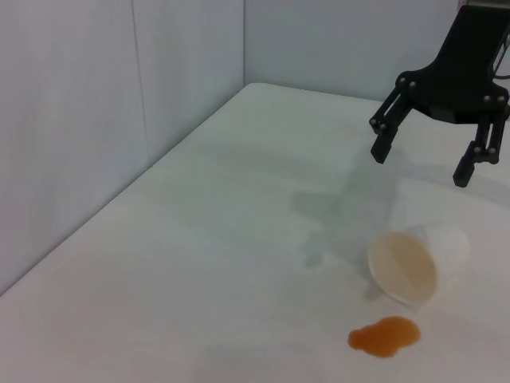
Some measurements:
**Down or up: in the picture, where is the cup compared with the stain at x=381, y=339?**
Up.

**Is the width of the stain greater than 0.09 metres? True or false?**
False.

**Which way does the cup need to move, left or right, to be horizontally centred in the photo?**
Left.

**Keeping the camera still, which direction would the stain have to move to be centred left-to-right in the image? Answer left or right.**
Left.

